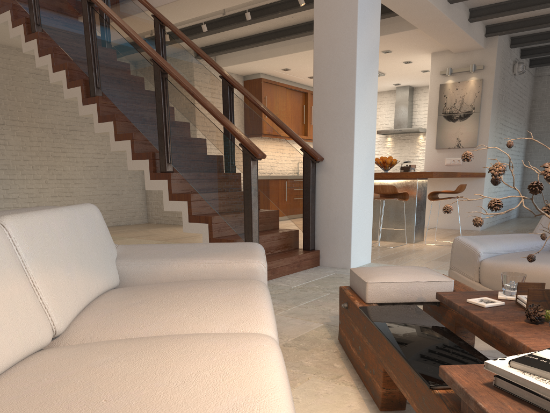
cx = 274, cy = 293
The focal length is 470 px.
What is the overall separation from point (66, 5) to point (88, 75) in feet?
2.46

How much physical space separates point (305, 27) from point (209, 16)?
4.59 ft

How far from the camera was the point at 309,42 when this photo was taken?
735 centimetres

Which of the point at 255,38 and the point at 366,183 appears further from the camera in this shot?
the point at 255,38

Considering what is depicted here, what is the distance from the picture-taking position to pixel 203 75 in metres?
5.05

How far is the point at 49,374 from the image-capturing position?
1.08 meters

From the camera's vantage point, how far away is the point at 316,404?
5.96 feet

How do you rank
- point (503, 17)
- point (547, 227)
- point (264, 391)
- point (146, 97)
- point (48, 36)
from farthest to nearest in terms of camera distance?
point (503, 17)
point (48, 36)
point (146, 97)
point (547, 227)
point (264, 391)

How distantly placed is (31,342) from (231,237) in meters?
3.01

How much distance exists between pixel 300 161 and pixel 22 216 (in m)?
3.41

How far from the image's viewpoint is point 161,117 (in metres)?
4.24

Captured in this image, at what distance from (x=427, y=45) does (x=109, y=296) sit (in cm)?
721

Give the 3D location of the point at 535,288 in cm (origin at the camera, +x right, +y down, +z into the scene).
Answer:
(97, -2, 174)

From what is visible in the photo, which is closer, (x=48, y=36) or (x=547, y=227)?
(x=547, y=227)

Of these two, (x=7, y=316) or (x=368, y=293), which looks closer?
(x=7, y=316)

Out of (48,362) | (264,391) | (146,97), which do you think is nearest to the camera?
(264,391)

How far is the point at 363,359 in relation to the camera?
1.99 m

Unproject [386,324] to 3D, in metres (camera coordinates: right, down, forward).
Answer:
(0.42, 0.11, 1.76)

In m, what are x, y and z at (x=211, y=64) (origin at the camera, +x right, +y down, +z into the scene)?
(-0.66, -2.40, 4.89)

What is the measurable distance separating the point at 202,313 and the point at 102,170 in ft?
26.5

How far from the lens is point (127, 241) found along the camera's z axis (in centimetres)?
674

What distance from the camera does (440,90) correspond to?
7.59 m

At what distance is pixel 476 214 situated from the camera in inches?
302
